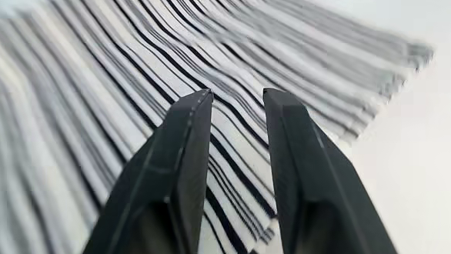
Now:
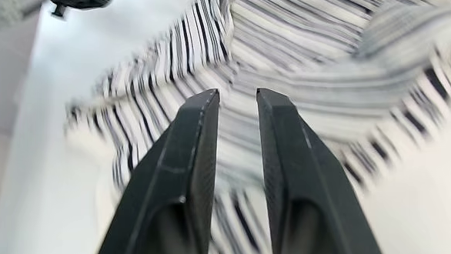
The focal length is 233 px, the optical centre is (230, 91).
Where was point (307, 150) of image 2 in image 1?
on the gripper
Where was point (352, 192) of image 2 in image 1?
on the gripper
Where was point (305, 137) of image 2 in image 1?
on the gripper
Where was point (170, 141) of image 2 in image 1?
on the gripper
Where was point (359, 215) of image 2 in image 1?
on the gripper
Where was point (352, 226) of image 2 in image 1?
on the gripper
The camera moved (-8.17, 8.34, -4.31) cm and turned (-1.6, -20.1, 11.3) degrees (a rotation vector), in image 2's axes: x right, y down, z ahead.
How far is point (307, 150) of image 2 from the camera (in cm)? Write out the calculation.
Match in image 1: it moves with the camera, so can't triangulate
Depth by eye ≈ 6.1 cm
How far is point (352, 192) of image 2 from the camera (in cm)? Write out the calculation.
Match in image 1: it moves with the camera, so can't triangulate
Depth by eye ≈ 5.6 cm
